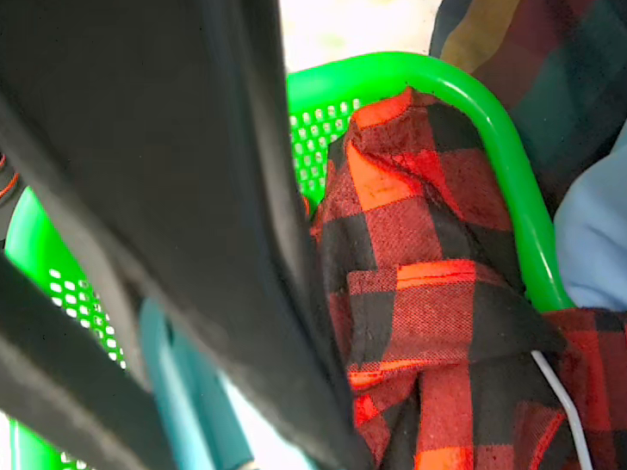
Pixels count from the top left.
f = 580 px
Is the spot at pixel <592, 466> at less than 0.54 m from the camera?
Yes
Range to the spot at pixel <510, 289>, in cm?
27.1 cm
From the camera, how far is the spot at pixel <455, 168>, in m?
0.292 m
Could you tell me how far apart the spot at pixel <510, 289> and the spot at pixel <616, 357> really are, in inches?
1.9 in
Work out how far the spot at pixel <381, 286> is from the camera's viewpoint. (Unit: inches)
11.4 in
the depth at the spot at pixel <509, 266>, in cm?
28.4 cm
